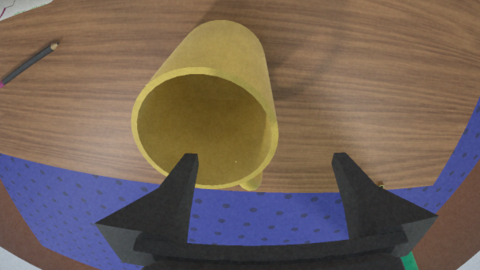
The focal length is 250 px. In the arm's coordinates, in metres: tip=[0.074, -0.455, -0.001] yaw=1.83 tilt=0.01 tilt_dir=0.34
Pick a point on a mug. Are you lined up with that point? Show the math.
Mug: pixel (210, 108)
Going straight down, the gripper lands at: (259, 85)
Gap right in the picture ≈ -0.039 m
Gap up in the picture ≈ -0.011 m
Picture right, in the arm's axes = (cos(yaw), sin(yaw)) = (cos(1.83), sin(1.83)) = (-0.256, 0.967)
Picture up, in the arm's axes = (-sin(yaw), cos(yaw)) = (-0.967, -0.256)
Move = gap right × picture right + gap up × picture up = -0.039 × (-0.256, 0.967) + (-0.011) × (-0.967, -0.256) = (0.021, -0.035) m
Target = tip + move = (0.074, -0.455) + (0.021, -0.035) = (0.095, -0.490) m
Distance to move = √(0.021² + (-0.035)²) = 0.041 m
Lined up (within 0.02 m)? 0.041 ≥ 0.02, so no
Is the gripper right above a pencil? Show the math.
Pencil: pixel (28, 63)
Going straight down, the gripper lands at: (259, 85)
Gap right in the picture ≈ -0.229 m
Gap up in the picture ≈ 0.034 m
Picture right, in the arm's axes = (cos(yaw), sin(yaw)) = (cos(1.83), sin(1.83)) = (-0.256, 0.967)
Picture up, in the arm's axes = (-sin(yaw), cos(yaw)) = (-0.967, -0.256)
Move = gap right × picture right + gap up × picture up = -0.229 × (-0.256, 0.967) + 0.034 × (-0.967, -0.256) = (0.026, -0.230) m
Target = tip + move = (0.074, -0.455) + (0.026, -0.230) = (0.100, -0.685) m
Distance to move = √(0.026² + (-0.230)²) = 0.231 m
Lined up (within 0.02 m)? 0.231 ≥ 0.02, so no
